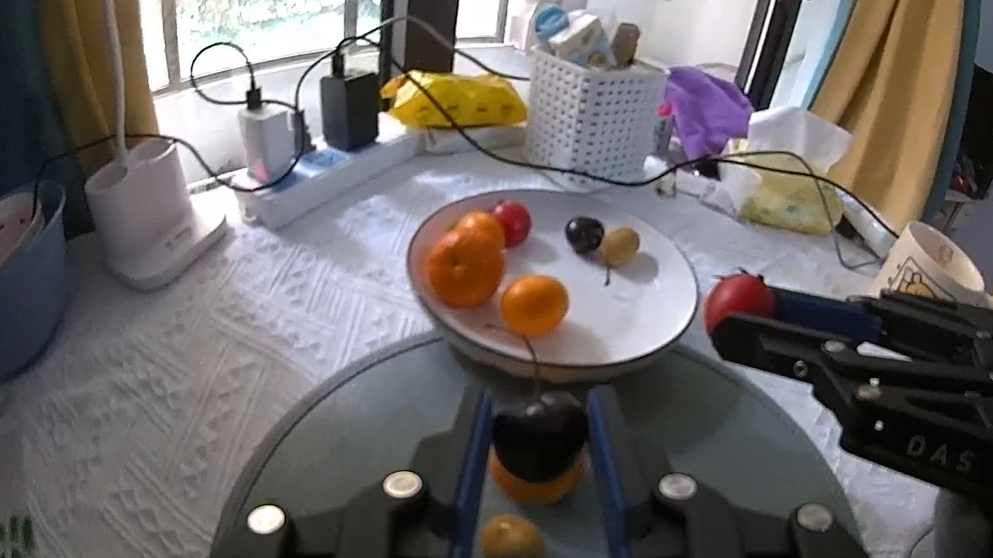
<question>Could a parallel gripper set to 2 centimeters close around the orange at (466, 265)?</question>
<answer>No.</answer>
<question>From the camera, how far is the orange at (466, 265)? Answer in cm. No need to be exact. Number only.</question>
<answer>25</answer>
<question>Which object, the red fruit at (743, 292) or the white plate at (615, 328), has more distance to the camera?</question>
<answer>white plate</answer>
